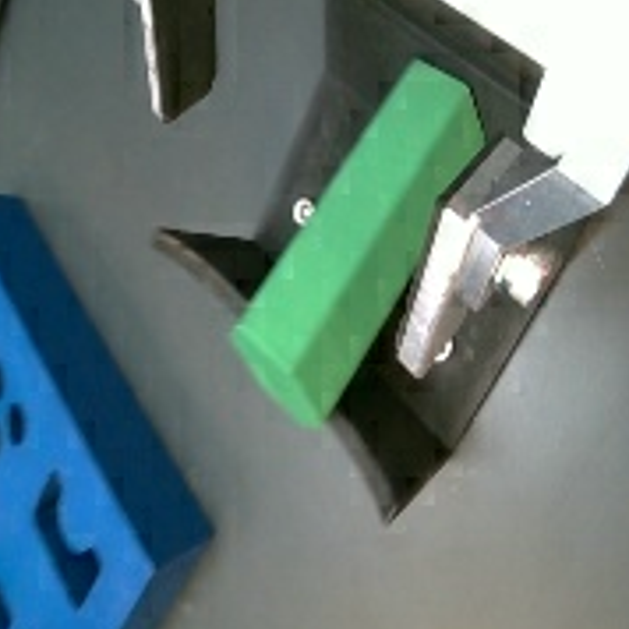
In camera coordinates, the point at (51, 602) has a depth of 28.8 cm.
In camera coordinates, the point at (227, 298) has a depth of 21.8 cm.
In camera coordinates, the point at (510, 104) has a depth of 19.3 cm.
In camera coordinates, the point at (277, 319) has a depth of 17.3 cm.
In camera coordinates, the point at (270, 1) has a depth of 27.5 cm.
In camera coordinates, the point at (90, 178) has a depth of 33.6 cm.
